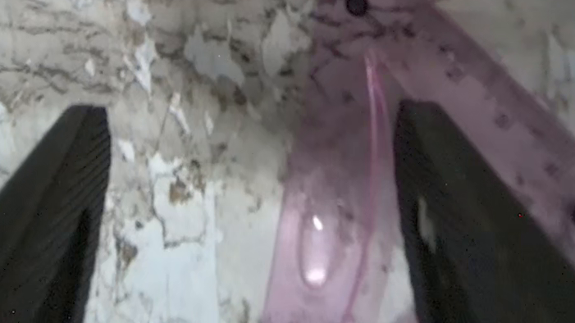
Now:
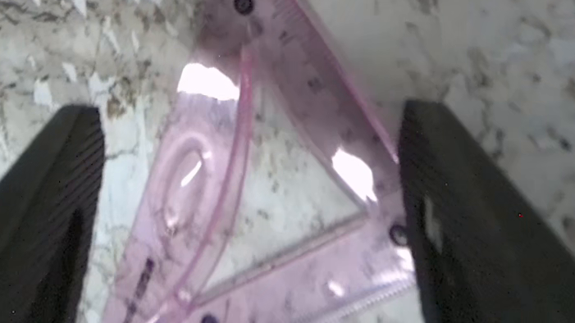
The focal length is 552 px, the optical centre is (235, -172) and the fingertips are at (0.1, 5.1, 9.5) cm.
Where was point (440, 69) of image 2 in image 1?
[566, 176]
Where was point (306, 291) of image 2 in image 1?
out of view
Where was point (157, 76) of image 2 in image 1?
[233, 161]
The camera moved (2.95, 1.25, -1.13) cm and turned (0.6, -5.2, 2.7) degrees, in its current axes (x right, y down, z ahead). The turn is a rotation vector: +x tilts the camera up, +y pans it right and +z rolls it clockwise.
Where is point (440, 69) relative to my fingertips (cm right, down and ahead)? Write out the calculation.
Same point in image 1: (566, 176)
Lens distortion: small
With the camera's turn undone = (566, 176) rotated by (-0.6, 5.2, -2.7) degrees = (659, 188)
Disparity in x = 659 - 440 = 219 px
Pixels from centre = 659 - 235 = 424 px
Depth = (focal length * move right - pixels from centre * move ahead) / disparity = (552 * 2.95 - 424 * (-1.13)) / 219 = (1628.4 - (-479.12)) / 219 = 2107.52 / 219 = 9.6 cm
Right of the camera: about 3.6 cm
Down from the camera: about 3.9 cm
Offset = (right, down, depth) - fingertips = (3.6, 3.9, 9.6) - (0.1, 5.1, 9.5) = (3.5, -1.2, 0.1) cm
Between the fingers? maybe
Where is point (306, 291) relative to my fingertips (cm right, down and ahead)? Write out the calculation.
Same point in image 1: out of view, so can't triangulate
Depth: about 11.0 cm
Right of the camera: about 1.4 cm
Down from the camera: about 8.6 cm
Offset = (right, down, depth) - fingertips = (1.4, 8.6, 11.0) - (0.1, 5.1, 9.5) = (1.3, 3.5, 1.5) cm
Between the fingers? no
